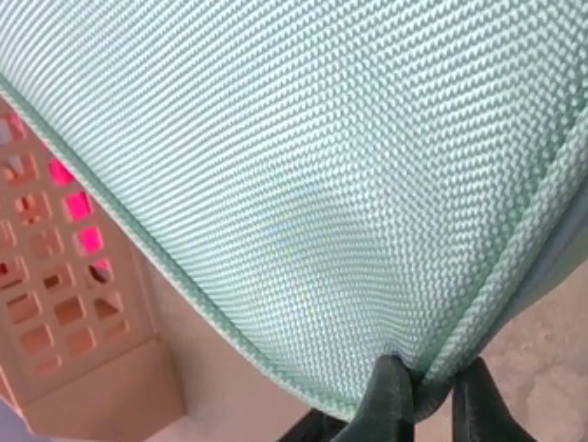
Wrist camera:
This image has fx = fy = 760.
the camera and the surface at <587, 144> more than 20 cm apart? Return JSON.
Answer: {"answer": false}
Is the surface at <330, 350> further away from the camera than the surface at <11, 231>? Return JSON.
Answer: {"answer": false}
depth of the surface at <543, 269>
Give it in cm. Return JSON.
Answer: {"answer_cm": 10.9}
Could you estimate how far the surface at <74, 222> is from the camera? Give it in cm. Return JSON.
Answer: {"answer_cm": 42.3}
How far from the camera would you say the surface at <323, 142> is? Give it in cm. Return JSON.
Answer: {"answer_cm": 13.4}
